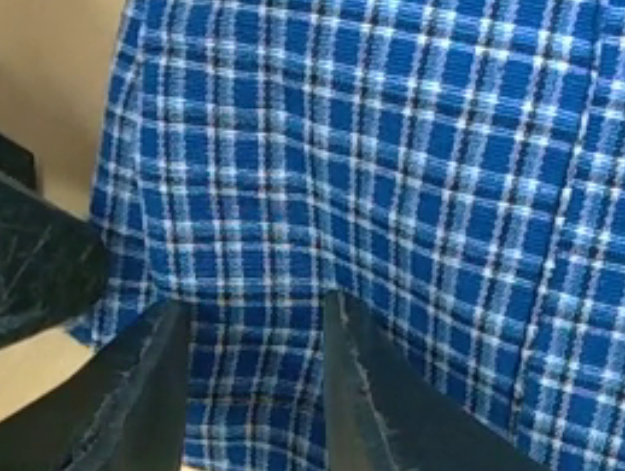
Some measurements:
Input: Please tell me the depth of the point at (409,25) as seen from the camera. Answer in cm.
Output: 12.0cm
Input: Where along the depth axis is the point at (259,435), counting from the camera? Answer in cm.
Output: 15.5cm
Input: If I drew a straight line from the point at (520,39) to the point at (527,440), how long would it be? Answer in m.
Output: 0.053m
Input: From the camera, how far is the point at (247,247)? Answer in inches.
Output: 5.6in
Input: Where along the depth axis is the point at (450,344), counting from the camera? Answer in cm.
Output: 13.1cm
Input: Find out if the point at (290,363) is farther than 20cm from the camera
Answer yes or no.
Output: no
